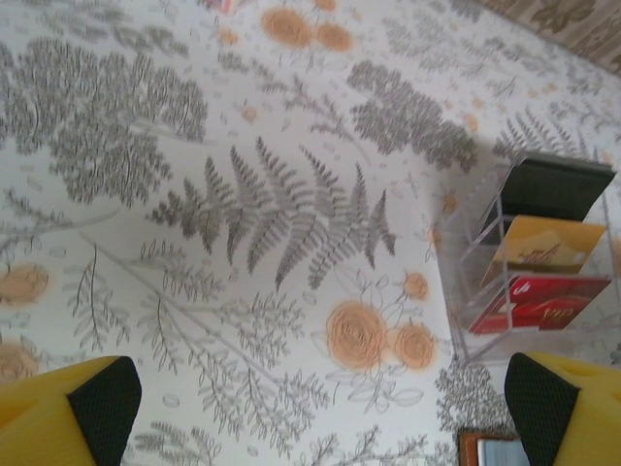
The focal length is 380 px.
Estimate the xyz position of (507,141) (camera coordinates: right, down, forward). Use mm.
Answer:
(181, -86, 349)

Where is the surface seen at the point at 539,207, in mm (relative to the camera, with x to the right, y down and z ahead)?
(146, -17, 243)

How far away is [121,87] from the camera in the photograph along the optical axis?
229 mm

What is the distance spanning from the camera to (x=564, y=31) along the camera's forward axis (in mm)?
473

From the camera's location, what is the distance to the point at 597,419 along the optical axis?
0.064 metres

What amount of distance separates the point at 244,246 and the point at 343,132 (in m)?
0.119

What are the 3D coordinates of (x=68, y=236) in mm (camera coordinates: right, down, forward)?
(-125, 1, 190)

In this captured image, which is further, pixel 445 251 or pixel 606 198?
pixel 606 198

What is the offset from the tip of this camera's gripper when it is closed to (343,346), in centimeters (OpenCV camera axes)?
(1.5, 3.2, 12.9)

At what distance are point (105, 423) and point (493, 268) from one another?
22.1cm

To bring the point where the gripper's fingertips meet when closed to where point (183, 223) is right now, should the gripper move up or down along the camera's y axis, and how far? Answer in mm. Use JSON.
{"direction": "up", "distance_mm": 40}

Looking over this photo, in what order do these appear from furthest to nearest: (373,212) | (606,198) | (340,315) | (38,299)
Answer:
(606,198) → (373,212) → (340,315) → (38,299)

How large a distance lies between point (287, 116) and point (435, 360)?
19.2cm

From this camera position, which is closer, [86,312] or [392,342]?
[86,312]

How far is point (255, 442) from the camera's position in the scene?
0.618 feet

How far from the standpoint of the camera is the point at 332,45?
30.9 centimetres

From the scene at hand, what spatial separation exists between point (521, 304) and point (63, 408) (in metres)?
0.246

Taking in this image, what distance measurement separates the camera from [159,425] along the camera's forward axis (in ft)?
0.578

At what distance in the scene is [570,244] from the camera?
0.823 feet

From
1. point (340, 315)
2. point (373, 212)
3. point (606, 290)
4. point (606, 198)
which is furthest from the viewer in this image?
point (606, 198)

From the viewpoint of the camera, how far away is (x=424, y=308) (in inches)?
9.91

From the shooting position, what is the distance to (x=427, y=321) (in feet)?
0.816

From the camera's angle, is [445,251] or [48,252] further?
[445,251]

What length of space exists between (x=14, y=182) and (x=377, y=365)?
0.724ft

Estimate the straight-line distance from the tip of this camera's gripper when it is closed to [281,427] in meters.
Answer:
0.122

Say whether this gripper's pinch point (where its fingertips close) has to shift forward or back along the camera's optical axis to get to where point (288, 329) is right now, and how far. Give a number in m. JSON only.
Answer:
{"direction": "forward", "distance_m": 0.121}

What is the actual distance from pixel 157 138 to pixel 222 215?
0.061 meters
